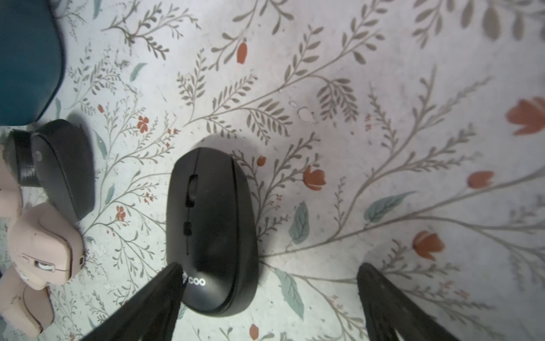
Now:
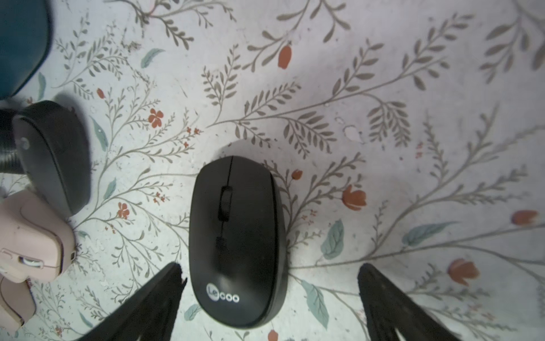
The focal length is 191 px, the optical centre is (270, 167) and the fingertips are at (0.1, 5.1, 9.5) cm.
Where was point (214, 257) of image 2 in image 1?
[183, 243]
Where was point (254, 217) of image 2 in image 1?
[216, 201]
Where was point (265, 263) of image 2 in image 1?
[228, 245]
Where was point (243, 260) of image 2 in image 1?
[207, 244]
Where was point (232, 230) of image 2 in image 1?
[197, 215]
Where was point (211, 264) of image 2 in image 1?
[181, 250]
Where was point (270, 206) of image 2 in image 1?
[231, 189]
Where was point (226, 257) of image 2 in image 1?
[192, 242]
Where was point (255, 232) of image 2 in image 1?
[217, 215]
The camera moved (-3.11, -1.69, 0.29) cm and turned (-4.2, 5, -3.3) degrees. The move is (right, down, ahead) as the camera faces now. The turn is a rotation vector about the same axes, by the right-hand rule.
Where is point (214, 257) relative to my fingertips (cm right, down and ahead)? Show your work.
Same point in image 1: (183, 243)
Lens distortion: small
Corrected for the turn = (183, 243) rotated by (4.2, -5, 3.3) degrees = (161, 225)
Disparity in x = 161 - 214 = -53 px
Pixels from centre = 161 - 270 = -109 px
Depth = (focal length × move right - pixels from centre × move ahead) / disparity = (191 × (-3.11) - (-109) × 0.29) / (-53) = (-594.01 - (-31.61)) / (-53) = -562.4 / (-53) = 10.6 cm
Right of the camera ≈ -3.1 cm
Down from the camera ≈ 4.7 cm
From the fingertips = (right, down, depth) - fingertips = (-3.1, 4.7, 10.6) - (0.1, 5.1, 9.5) = (-3.2, -0.4, 1.1) cm
Between the fingers? maybe
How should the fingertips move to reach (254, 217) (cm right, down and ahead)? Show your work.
Same point in image 1: (216, 201)
Lens distortion: small
Corrected for the turn = (216, 201) rotated by (4.2, -5, 3.3) degrees = (197, 184)
Disparity in x = 197 - 254 = -57 px
Pixels from centre = 197 - 270 = -73 px
Depth = (focal length × move right - pixels from centre × move ahead) / disparity = (191 × (-3.11) - (-73) × 0.29) / (-57) = (-594.01 - (-21.17)) / (-57) = -572.84 / (-57) = 10.0 cm
Right of the camera = (x - centre x) × depth / focal length = (254 - 270) × 10.0 / 191 = -0.8 cm
Down from the camera = (y - centre y) × depth / focal length = (217 - 167) × 10.0 / 191 = 2.6 cm
From the fingertips = (right, down, depth) - fingertips = (-0.8, 2.6, 10.0) - (0.1, 5.1, 9.5) = (-0.9, -2.5, 0.5) cm
Between the fingers? no
